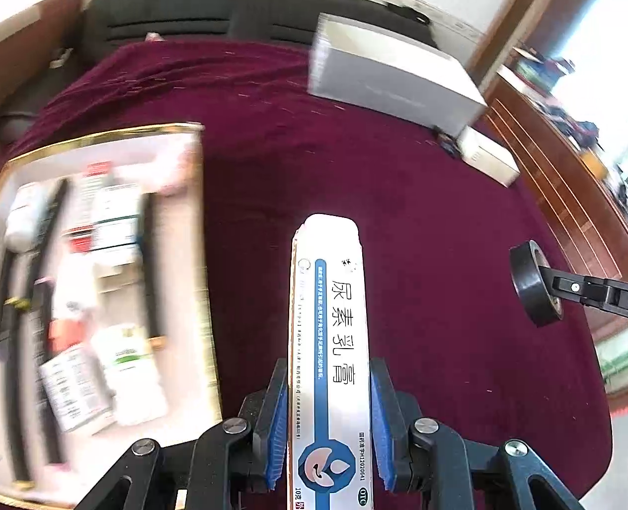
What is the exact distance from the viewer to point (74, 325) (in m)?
0.162

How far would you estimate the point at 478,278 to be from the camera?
309mm

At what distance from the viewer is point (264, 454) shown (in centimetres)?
6.6

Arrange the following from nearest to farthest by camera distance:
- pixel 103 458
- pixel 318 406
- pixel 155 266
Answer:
pixel 318 406 < pixel 103 458 < pixel 155 266

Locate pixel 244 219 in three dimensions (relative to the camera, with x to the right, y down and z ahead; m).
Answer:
(-0.063, -0.032, 0.269)

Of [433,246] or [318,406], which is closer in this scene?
[318,406]

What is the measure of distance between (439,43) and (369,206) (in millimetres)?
1691

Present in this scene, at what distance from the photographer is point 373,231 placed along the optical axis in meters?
0.303

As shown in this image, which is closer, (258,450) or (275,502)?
(258,450)

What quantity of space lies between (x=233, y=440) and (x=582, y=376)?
45.2cm

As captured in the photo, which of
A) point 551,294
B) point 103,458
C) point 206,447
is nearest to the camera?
point 206,447

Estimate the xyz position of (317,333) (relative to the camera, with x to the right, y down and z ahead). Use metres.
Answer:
(0.001, 0.029, 0.108)

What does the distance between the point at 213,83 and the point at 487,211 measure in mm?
457

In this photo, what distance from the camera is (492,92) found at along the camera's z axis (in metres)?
1.144

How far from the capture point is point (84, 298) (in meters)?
0.171

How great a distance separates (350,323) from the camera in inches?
4.45

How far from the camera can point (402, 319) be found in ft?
0.824

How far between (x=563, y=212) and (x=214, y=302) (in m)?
1.105

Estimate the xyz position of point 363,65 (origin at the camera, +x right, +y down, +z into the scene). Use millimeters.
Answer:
(69, -284, 387)

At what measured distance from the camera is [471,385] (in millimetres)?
229

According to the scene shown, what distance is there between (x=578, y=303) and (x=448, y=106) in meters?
0.392

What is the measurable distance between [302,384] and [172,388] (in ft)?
0.410

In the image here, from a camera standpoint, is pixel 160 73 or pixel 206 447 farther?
pixel 160 73
